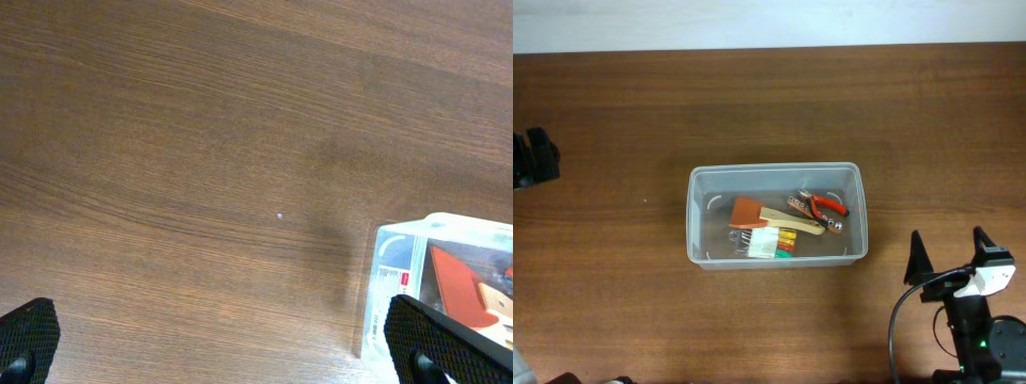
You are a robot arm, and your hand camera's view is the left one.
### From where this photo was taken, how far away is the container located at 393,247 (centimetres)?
42.8 cm

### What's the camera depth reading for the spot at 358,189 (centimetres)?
43.0 cm

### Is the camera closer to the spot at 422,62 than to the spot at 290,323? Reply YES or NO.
NO

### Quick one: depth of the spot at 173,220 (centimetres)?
38.0 cm

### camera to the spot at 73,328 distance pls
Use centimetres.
34.7 cm

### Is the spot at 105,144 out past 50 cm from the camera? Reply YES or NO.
NO

